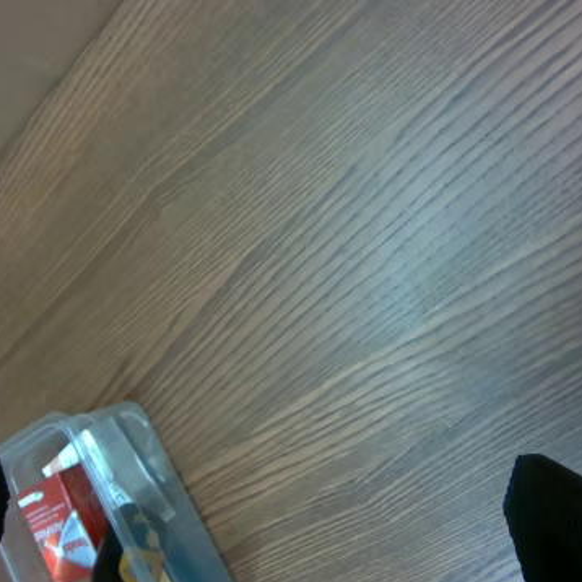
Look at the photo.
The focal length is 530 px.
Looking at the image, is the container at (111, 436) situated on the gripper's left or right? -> The container at (111, 436) is positioned to the gripper's left.
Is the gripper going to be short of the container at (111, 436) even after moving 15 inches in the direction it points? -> no
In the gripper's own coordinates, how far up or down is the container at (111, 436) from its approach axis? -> The up/down offset of the container at (111, 436) from the tool axis, in the gripper frame, is 8.9 inches down.
